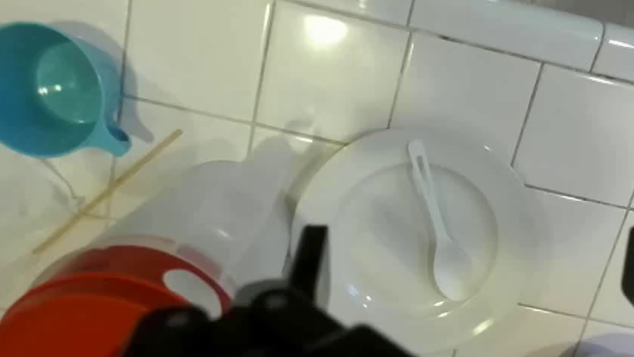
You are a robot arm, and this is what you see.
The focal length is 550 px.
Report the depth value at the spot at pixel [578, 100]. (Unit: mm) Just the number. 439
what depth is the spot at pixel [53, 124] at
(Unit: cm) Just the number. 48
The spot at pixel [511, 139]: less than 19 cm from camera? no
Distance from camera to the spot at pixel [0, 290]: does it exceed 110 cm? no
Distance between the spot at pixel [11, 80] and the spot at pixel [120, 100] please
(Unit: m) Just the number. 0.08
